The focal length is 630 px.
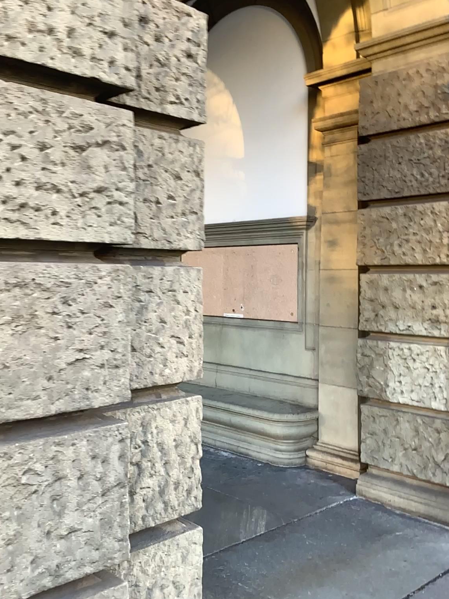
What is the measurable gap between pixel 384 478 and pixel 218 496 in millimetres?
1261

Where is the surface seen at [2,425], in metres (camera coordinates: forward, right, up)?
(1.86, -0.64, -0.36)

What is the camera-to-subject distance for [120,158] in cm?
202

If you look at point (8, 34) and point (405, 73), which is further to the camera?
point (405, 73)

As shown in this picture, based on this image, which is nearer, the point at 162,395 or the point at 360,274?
the point at 162,395

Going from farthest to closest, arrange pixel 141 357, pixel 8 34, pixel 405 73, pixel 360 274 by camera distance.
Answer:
pixel 360 274
pixel 405 73
pixel 141 357
pixel 8 34

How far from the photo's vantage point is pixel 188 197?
245 cm

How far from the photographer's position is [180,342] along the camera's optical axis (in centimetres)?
243

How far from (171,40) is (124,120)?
0.53 m

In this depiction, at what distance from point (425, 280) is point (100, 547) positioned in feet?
10.4

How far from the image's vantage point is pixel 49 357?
74.0 inches

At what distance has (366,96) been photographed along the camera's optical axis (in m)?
4.79

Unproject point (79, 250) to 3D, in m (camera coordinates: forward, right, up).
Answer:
(2.08, -0.48, 0.16)

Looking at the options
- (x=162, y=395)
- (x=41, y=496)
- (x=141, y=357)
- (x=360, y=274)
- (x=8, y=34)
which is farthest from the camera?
(x=360, y=274)

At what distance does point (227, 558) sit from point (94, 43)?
3.04 metres

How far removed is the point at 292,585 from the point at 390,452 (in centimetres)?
156

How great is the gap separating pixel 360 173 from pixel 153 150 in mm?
2980

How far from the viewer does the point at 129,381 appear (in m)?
2.11

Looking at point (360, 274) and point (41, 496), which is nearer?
point (41, 496)

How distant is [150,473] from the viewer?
2.35 m

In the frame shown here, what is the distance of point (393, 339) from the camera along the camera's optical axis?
4.71 m

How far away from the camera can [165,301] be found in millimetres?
2354

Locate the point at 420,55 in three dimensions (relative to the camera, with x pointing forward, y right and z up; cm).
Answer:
(448, 143, 178)
